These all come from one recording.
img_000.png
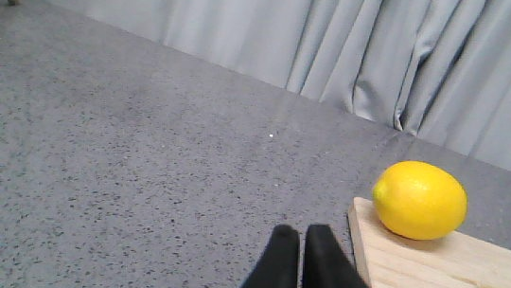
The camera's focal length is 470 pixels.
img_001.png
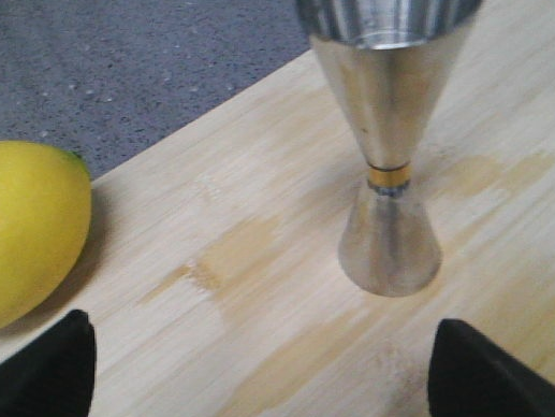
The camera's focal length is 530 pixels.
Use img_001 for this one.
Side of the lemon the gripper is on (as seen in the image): right
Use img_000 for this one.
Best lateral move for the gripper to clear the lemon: left.
